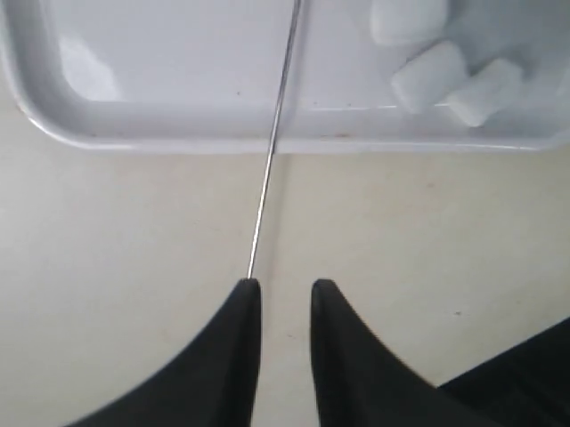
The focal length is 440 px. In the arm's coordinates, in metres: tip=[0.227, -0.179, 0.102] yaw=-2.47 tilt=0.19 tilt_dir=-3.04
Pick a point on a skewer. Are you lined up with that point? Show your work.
Skewer: at (272, 150)
Going straight down, the gripper lands at: (252, 164)
Error right in the picture ~ 0.009 m
Error up in the picture ~ 0.008 m
Picture right, in the arm's axes = (cos(yaw), sin(yaw)) = (cos(-2.47), sin(-2.47)) = (-0.783, -0.622)
Picture up, in the arm's axes = (-sin(yaw), cos(yaw)) = (0.622, -0.783)
Move = error right * picture right + error up * picture up = 0.009 * (-0.783, -0.622) + 0.008 * (0.622, -0.783) = (-0.002, -0.012) m
Goal = tip + move = (0.227, -0.179) + (-0.002, -0.012) = (0.225, -0.191) m
Distance to move = sqrt((-0.002)**2 + (-0.012)**2) = 0.012 m
Lined up (within 0.02 m)? 0.012 < 0.02, so yes
